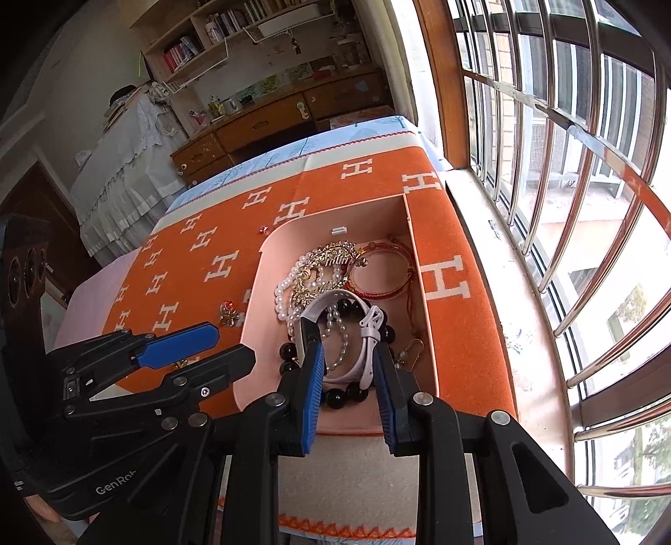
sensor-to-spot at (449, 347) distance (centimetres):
17.0
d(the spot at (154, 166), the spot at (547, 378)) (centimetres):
191.0
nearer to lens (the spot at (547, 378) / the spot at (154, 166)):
spot at (547, 378)
